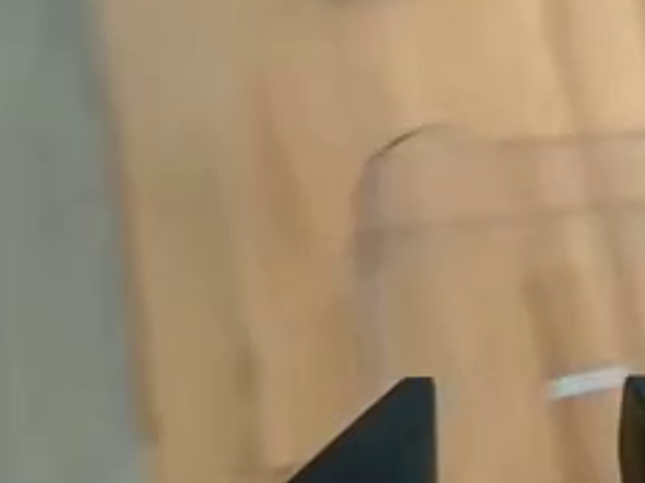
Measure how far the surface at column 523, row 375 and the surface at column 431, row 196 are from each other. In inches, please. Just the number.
3.8
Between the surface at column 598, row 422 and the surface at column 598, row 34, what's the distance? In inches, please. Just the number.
8.2
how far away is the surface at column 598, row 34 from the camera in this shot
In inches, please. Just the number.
19.0
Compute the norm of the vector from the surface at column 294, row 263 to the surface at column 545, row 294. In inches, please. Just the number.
4.9
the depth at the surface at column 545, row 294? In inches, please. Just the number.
17.3
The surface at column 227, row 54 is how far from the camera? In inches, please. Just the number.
17.4
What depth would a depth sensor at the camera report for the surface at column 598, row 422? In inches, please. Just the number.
16.8
